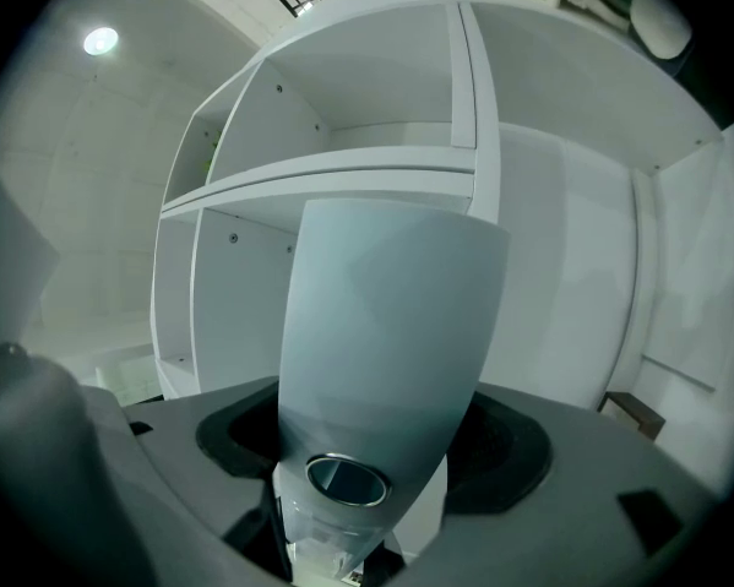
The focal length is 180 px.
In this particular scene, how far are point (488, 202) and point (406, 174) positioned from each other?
51 millimetres

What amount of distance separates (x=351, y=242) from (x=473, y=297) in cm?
3.7

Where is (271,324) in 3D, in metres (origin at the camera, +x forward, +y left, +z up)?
(0.358, 0.199, -0.065)

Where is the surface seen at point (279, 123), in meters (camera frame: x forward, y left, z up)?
(0.239, 0.154, 0.305)

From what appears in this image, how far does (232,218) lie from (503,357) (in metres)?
0.498

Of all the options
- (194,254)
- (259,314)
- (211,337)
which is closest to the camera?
(194,254)

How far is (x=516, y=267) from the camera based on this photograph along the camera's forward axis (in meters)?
0.259

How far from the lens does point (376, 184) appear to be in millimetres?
107

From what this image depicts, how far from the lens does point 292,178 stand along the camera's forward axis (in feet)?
0.423

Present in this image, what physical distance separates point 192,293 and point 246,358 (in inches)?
6.55

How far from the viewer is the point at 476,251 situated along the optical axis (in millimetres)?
46

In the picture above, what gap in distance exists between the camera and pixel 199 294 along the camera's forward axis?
8.30 inches

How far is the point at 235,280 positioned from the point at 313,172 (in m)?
0.235

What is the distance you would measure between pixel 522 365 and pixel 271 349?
0.495m

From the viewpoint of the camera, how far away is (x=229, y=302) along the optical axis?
0.858ft

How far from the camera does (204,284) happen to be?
216 millimetres

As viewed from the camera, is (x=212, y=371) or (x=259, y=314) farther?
(x=259, y=314)

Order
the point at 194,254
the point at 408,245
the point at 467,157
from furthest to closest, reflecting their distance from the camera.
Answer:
the point at 194,254
the point at 467,157
the point at 408,245

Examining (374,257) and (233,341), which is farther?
(233,341)

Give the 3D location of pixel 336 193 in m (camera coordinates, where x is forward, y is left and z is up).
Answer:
(0.122, 0.022, 0.073)

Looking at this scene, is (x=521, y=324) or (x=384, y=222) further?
(x=521, y=324)

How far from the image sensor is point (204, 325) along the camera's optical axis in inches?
8.85

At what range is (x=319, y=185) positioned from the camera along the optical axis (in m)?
0.121
